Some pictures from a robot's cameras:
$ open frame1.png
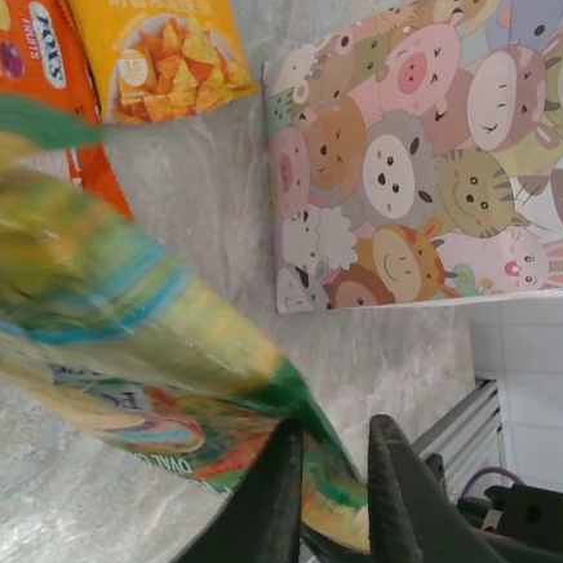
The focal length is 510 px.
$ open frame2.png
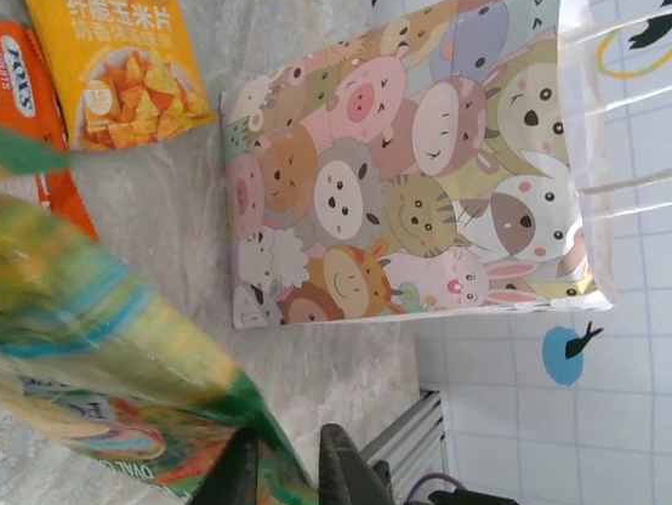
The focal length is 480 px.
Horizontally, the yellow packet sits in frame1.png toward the left.
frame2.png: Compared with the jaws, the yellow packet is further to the left in the image.
